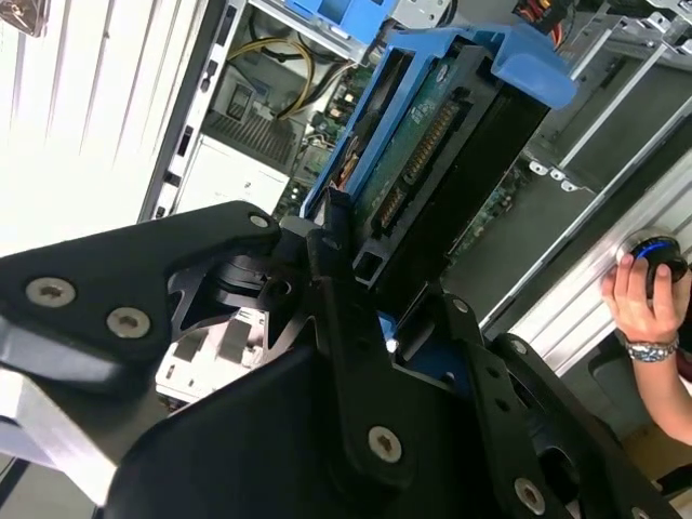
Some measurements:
deeper of point (133, 355) and point (414, 48)	Point (414, 48)
point (474, 264)/point (449, 421) closer to camera	Point (449, 421)
nearer item, point (287, 281) vs point (305, 399)	Point (305, 399)
camera range to point (496, 474)	6.9 centimetres
dist point (414, 48) to point (133, 355)	14.0 centimetres
distance point (287, 281) to point (449, 421)	5.2 centimetres
range point (305, 399) to point (496, 474)	3.3 centimetres
